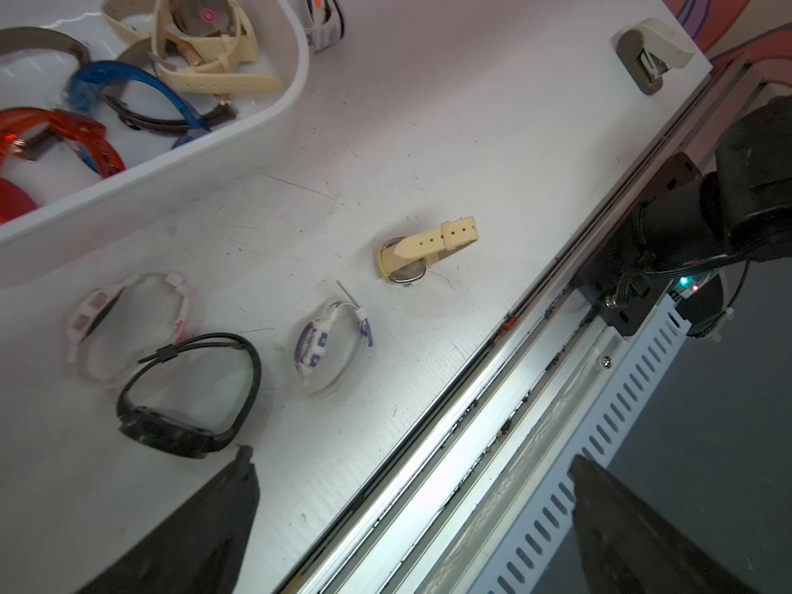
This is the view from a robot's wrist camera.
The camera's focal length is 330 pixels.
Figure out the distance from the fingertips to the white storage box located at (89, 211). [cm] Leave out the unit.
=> 19.3
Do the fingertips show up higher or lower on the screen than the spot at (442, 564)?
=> higher
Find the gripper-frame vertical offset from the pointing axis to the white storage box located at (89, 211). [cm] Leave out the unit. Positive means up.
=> 4.7
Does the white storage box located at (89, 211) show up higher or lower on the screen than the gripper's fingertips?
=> higher
